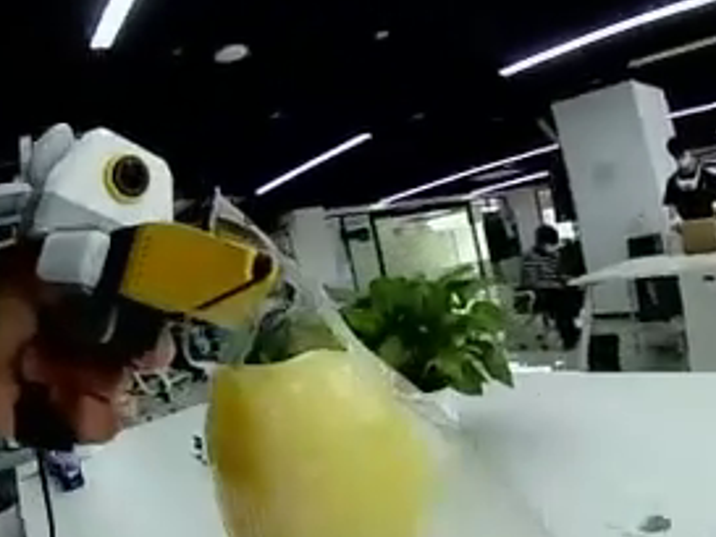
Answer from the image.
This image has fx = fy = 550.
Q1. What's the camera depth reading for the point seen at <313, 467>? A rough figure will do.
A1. 12 centimeters

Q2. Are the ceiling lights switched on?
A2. Yes, they are lit.

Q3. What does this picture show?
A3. A white and yellow gripper device is held near a pale yellow rounded object and a leafy plant on a white table in an office, with people in the background.

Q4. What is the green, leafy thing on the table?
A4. A plant.

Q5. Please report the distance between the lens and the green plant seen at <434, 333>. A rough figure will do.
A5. 84 centimeters

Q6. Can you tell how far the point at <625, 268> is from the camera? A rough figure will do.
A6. 342 centimeters

